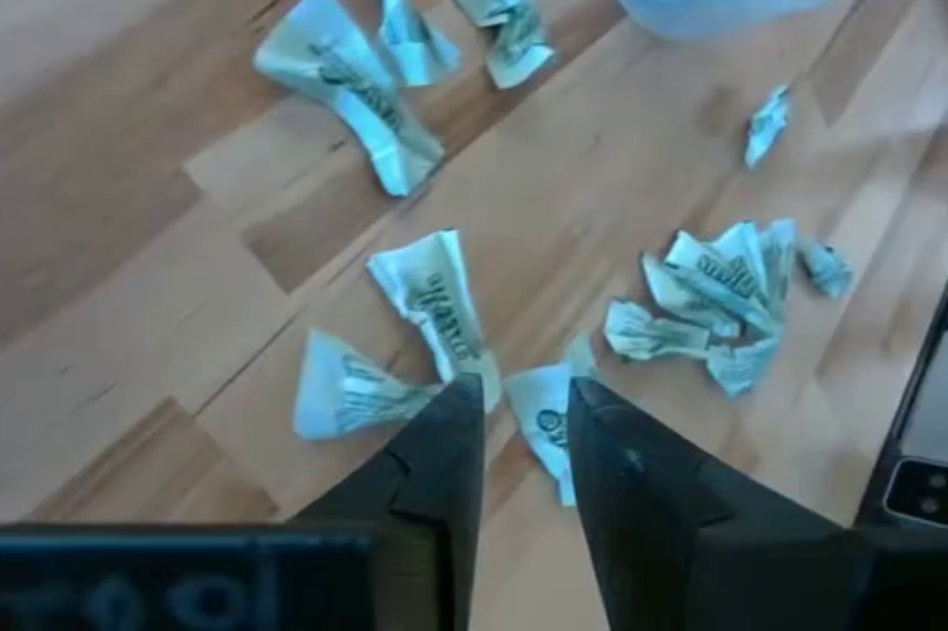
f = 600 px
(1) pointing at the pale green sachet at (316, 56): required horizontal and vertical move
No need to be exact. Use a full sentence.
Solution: In its own frame, the gripper should go toward the pale green sachet at (316, 56) by 6 centimeters to the left and 6 centimeters up.
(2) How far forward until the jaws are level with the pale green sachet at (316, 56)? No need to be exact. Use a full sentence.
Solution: Along the gripper's pointing direction, the pale green sachet at (316, 56) lies ahead of the fingertips by 9 centimeters.
